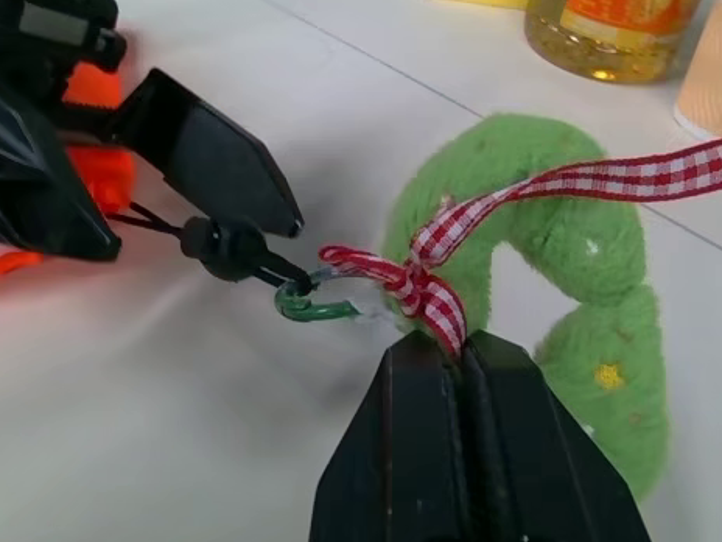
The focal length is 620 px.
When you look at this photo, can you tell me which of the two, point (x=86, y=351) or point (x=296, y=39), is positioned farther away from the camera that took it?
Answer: Point (x=296, y=39).
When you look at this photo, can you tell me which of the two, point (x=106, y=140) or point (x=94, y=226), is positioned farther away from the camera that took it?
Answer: Point (x=106, y=140).
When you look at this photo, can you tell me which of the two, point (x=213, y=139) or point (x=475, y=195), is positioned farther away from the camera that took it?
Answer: Point (x=213, y=139).
